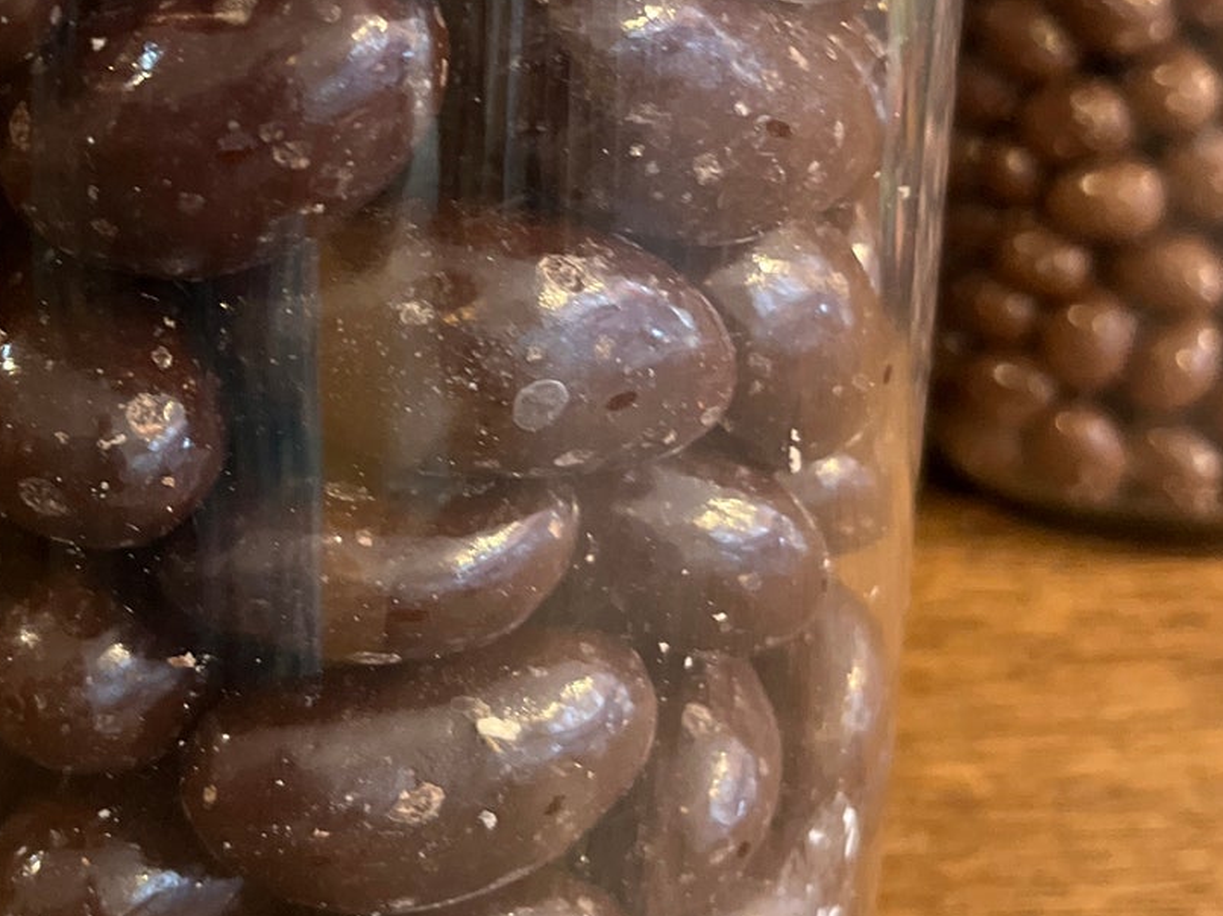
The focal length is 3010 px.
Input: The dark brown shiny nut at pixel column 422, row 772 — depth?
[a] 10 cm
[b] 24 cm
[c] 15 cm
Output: b
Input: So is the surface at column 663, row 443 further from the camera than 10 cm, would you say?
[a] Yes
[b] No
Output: a
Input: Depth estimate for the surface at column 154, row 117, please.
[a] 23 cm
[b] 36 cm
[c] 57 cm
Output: a
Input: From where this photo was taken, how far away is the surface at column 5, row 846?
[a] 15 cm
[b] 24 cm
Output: b
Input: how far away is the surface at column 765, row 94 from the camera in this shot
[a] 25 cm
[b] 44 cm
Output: a
